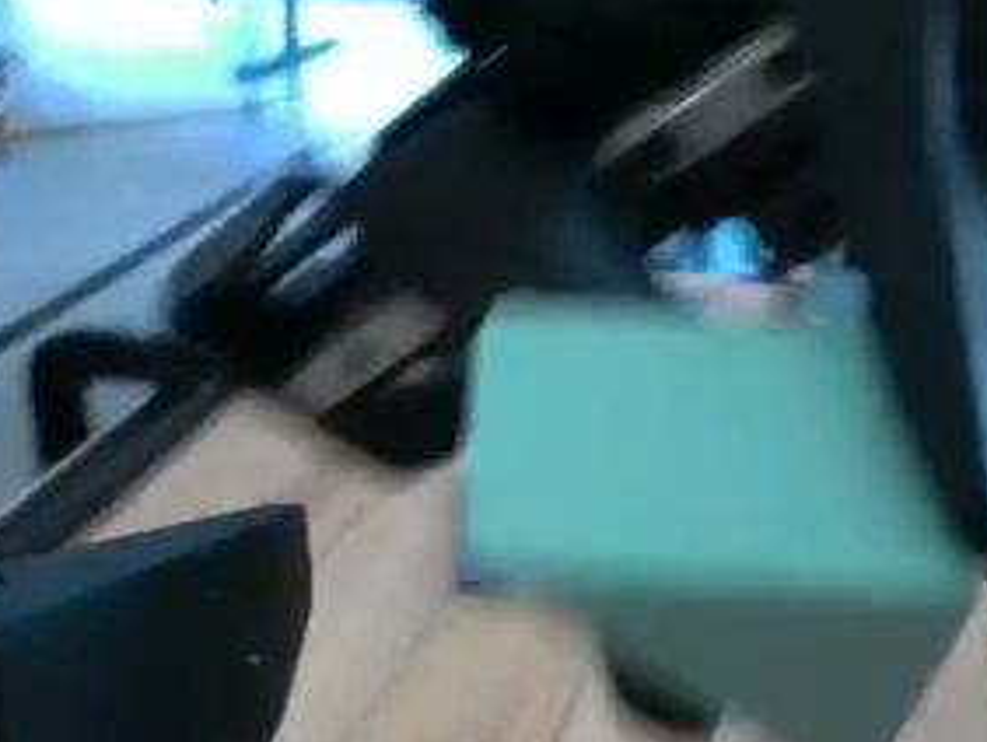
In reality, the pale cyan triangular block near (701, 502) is 36 mm wide.
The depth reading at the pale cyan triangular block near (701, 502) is 102 mm.
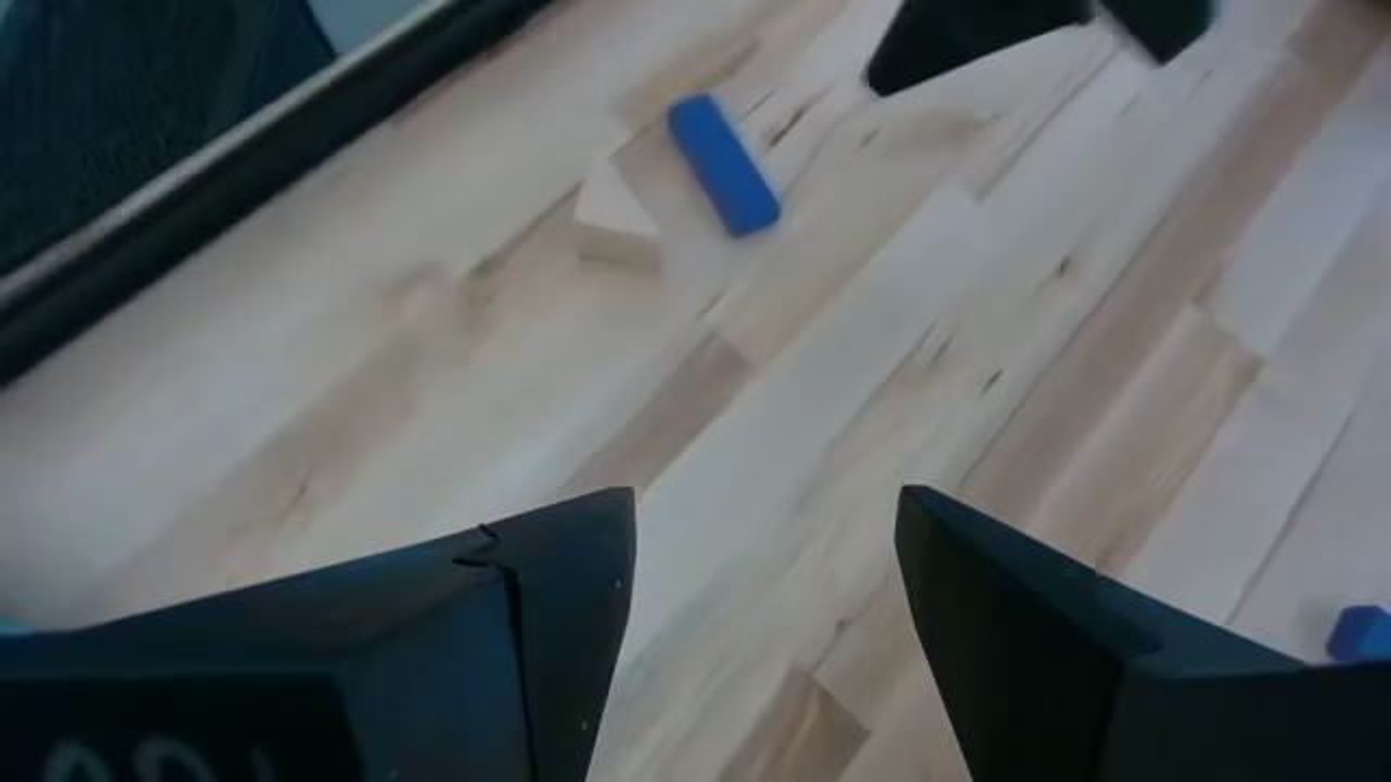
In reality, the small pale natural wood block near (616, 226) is 32 mm wide.
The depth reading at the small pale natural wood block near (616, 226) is 310 mm.
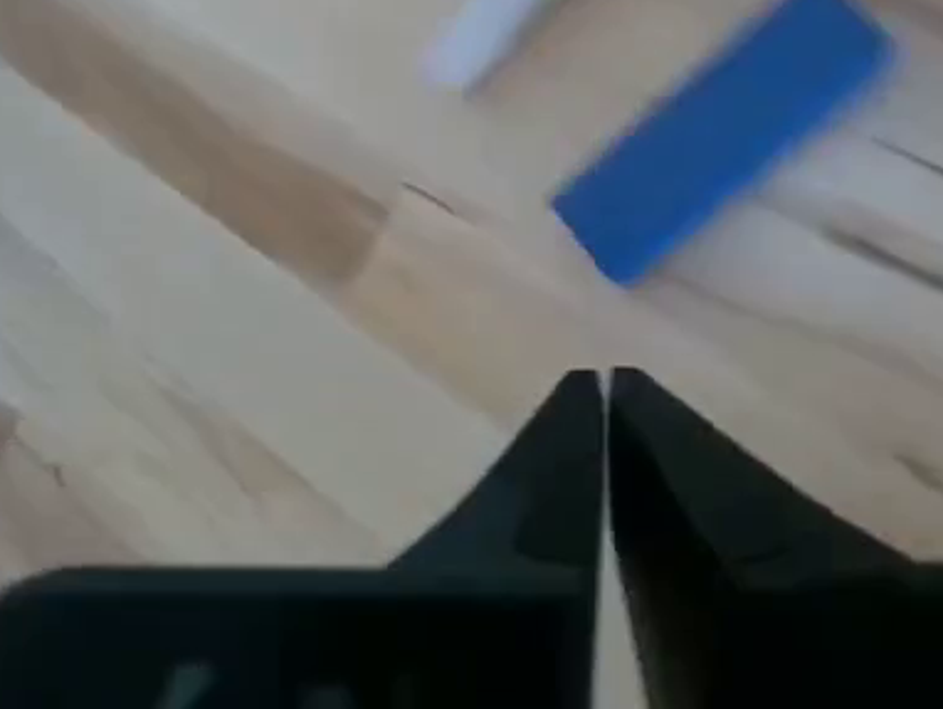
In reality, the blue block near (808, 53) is 26 mm wide.
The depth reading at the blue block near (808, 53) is 165 mm.
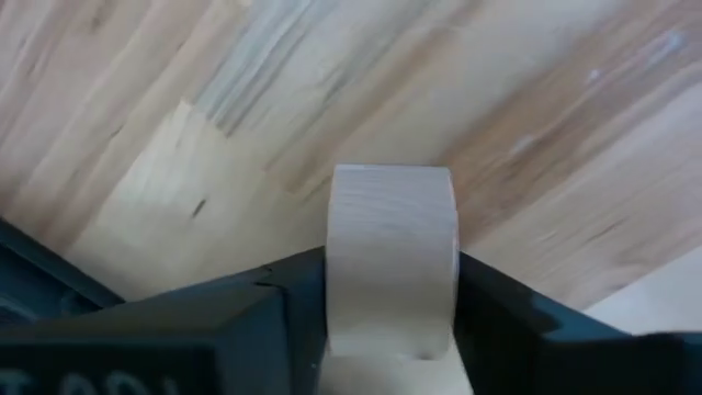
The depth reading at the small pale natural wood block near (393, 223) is 86 mm.
